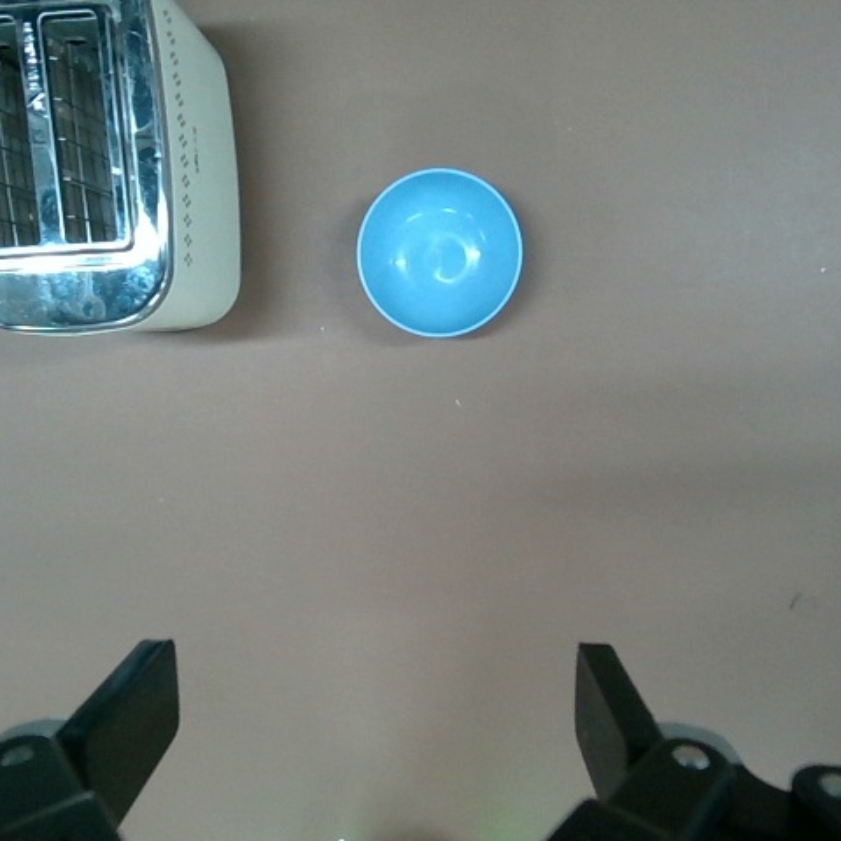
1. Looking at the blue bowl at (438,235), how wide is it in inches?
5.4in
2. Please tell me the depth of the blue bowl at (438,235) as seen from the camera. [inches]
23.1in
